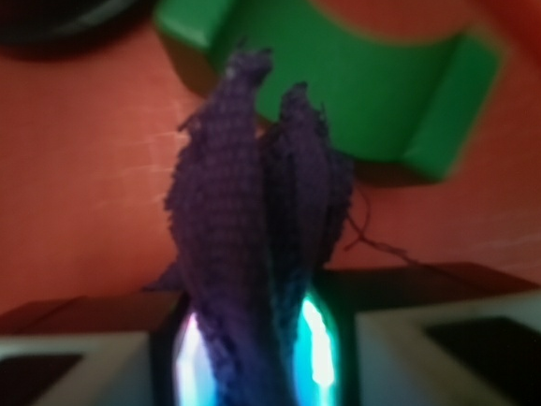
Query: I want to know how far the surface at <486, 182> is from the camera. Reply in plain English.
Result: Maybe 92 millimeters.
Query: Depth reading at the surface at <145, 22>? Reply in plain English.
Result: Roughly 85 millimeters from the viewpoint.
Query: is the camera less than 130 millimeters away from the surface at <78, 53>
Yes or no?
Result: yes
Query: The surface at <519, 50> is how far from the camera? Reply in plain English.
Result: Estimated at 91 millimeters.
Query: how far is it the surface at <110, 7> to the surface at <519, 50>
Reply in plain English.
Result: Looks like 120 millimeters.
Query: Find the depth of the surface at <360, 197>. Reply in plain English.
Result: 90 millimeters.
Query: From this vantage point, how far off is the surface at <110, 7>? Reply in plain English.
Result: The depth is 75 millimeters.
